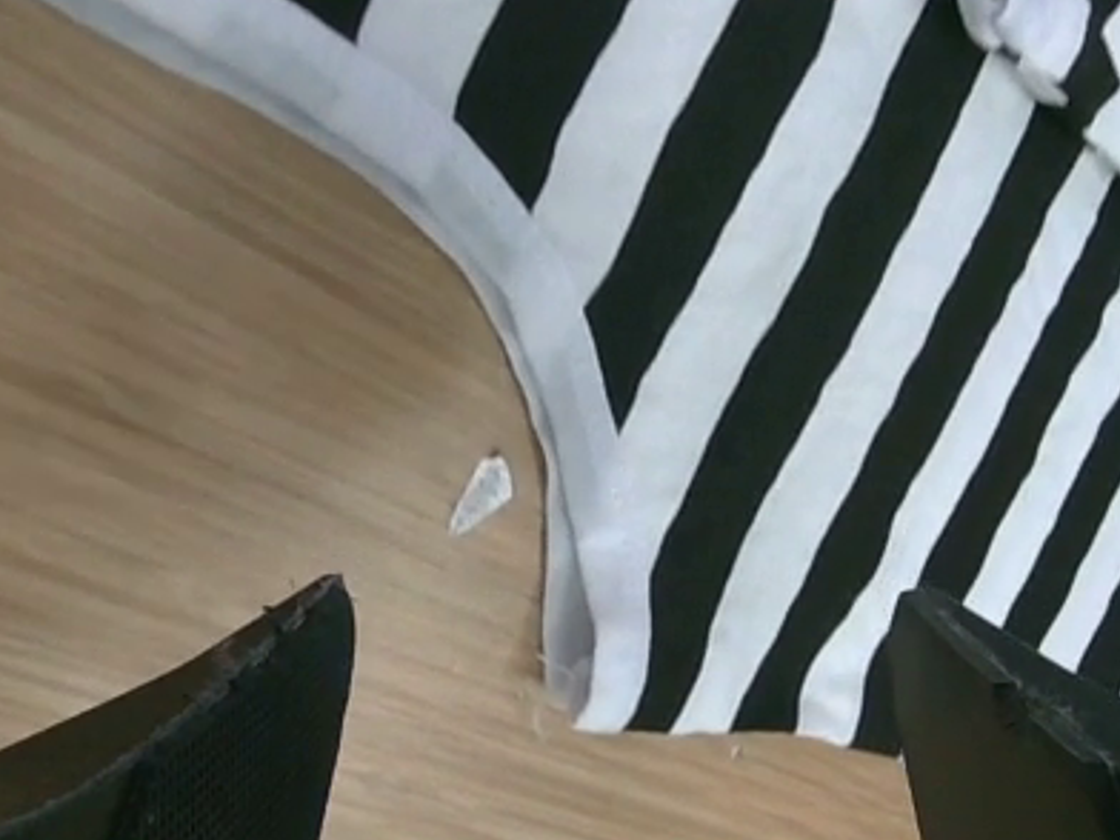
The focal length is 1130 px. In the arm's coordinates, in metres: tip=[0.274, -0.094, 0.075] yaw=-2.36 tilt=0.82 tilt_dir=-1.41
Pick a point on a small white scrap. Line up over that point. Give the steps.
Small white scrap: at (490, 492)
Where the gripper would land: (443, 501)
Offset right in the picture ≈ 0.009 m
Offset up in the picture ≈ 0.001 m
Picture right, in the arm's axes = (cos(yaw), sin(yaw)) = (cos(-2.36), sin(-2.36)) = (-0.710, -0.704)
Picture up, in the arm's axes = (-sin(yaw), cos(yaw)) = (0.704, -0.710)
Move = offset right · picture right + offset up · picture up = 0.009 · (-0.710, -0.704) + 0.001 · (0.704, -0.710) = (-0.006, -0.007) m
Target = tip + move = (0.274, -0.094) + (-0.006, -0.007) = (0.268, -0.101) m
Distance to move = √((-0.006)² + (-0.007)²) = 0.009 m
Lined up before the move (within 0.02 m)? 0.009 < 0.02, so yes
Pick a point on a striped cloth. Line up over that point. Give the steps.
Striped cloth: at (1010, 195)
Where the gripper would land: (443, 501)
Offset right in the picture ≈ 0.133 m
Offset up in the picture ≈ 0.054 m
Picture right, in the arm's axes = (cos(yaw), sin(yaw)) = (cos(-2.36), sin(-2.36)) = (-0.710, -0.704)
Picture up, in the arm's axes = (-sin(yaw), cos(yaw)) = (0.704, -0.710)
Move = offset right · picture right + offset up · picture up = 0.133 · (-0.710, -0.704) + 0.054 · (0.704, -0.710) = (-0.056, -0.132) m
Target = tip + move = (0.274, -0.094) + (-0.056, -0.132) = (0.218, -0.226) m
Distance to move = √((-0.056)² + (-0.132)²) = 0.143 m
Lined up before the move (within 0.02 m)? 0.143 ≥ 0.02, so no
